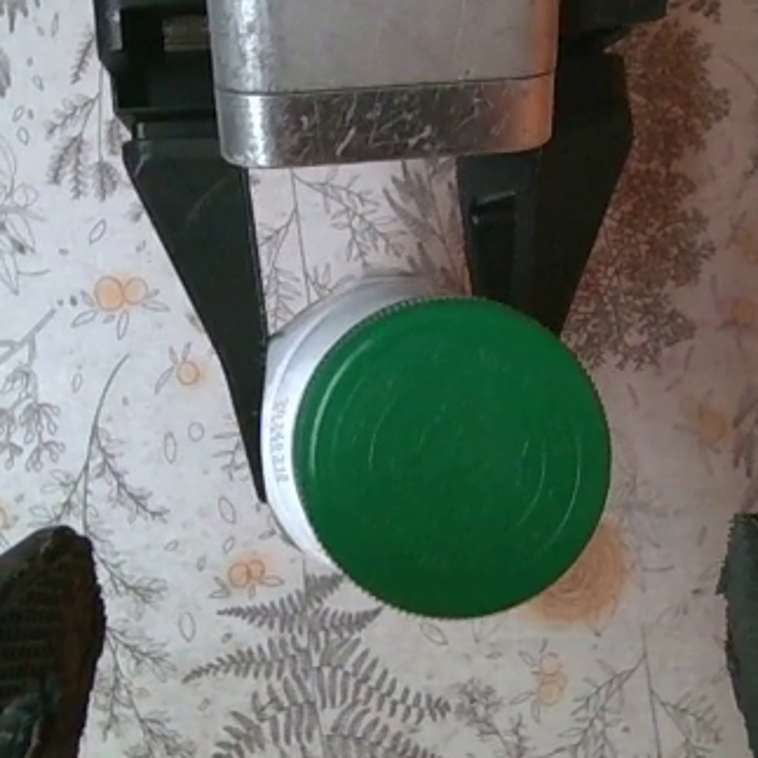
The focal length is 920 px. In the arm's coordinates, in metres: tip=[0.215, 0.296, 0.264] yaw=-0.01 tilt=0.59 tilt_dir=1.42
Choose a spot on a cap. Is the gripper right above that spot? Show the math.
Cap: at (444, 454)
Where the gripper would land: (400, 536)
Gap right in the picture ≈ 0.006 m
Gap up in the picture ≈ 0.010 m
Picture right, in the arm's axes = (cos(yaw), sin(yaw)) = (cos(-0.01), sin(-0.01)) = (1.000, -0.010)
Picture up, in the arm's axes = (-sin(yaw), cos(yaw)) = (0.010, 1.000)
Move = gap right × picture right + gap up × picture up = 0.006 × (1.000, -0.010) + 0.010 × (0.010, 1.000) = (0.006, 0.010) m
New position = tip + move = (0.215, 0.296) + (0.006, 0.010) = (0.221, 0.306) m
Distance to move = √(0.006² + 0.010²) = 0.012 m
Lined up (within 0.02 m)? 0.012 < 0.02, so yes
